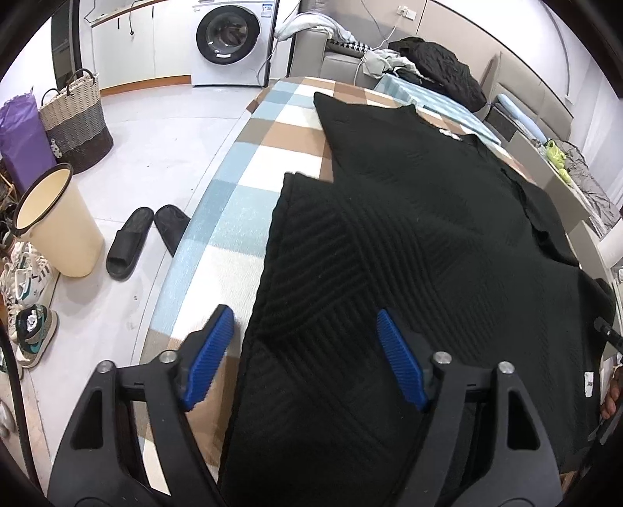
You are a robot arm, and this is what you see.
Does the checked counter located at [233, 203] appear closer to the camera than the black sweater located at [409, 254] in this picture?
no
Does the surface at [292, 392] appear closer to the camera than the surface at [162, 66] in this picture?
yes
Does the surface at [410, 277] appear closer to the camera than the surface at [305, 427] in this picture?
no
Does the surface at [317, 63] appear closer to the camera than the surface at [290, 419] in this picture?
no
depth from camera for the surface at [249, 427]
Use centimeters. Round it.
10 centimetres
What's the straight distance from the checked counter located at [233, 203] over to the black sweater located at [409, 254]? Use centimeters. Round it.
15 centimetres
What distance is there between the surface at [317, 63] and the surface at [162, 66]? Use centimeters. Round it.
156 centimetres
